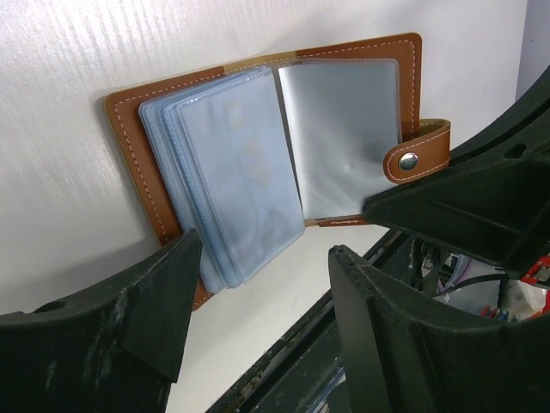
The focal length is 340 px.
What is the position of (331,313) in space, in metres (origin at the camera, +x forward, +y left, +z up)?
(0.284, -0.046, -0.087)

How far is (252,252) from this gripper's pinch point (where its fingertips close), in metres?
0.024

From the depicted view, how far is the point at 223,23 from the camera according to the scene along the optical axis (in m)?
0.151

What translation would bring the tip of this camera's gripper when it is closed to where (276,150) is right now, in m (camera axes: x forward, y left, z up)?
(0.020, -0.006, 0.049)

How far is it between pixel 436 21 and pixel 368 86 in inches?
8.06

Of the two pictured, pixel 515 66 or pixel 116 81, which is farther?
pixel 515 66

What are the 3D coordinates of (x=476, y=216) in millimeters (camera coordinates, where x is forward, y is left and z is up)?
(173, -103, -3)

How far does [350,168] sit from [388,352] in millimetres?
117

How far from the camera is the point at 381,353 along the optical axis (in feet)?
0.264

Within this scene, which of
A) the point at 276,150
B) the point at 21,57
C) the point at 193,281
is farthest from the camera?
the point at 276,150

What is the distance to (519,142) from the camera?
156 millimetres

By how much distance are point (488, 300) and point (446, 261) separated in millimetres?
332

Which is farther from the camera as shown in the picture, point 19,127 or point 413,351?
point 19,127

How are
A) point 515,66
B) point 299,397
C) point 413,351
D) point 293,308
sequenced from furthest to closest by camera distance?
point 515,66, point 299,397, point 293,308, point 413,351

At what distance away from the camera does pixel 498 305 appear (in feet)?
2.500

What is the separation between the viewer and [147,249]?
0.148 metres

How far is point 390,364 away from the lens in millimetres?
75

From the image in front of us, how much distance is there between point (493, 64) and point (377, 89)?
0.386 metres

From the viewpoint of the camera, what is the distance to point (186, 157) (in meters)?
0.136

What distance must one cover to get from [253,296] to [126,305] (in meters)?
0.123

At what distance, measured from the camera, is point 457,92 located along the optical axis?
367 mm

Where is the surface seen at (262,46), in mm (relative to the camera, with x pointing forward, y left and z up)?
(170, 7, 83)

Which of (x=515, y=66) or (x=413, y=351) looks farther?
(x=515, y=66)

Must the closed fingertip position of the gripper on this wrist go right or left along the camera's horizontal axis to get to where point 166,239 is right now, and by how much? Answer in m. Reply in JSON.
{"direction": "left", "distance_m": 0.042}

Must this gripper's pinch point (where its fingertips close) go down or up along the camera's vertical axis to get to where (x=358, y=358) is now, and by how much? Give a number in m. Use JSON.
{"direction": "down", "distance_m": 0.026}

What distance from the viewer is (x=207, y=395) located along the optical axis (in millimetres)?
191

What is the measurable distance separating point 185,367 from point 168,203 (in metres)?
0.091
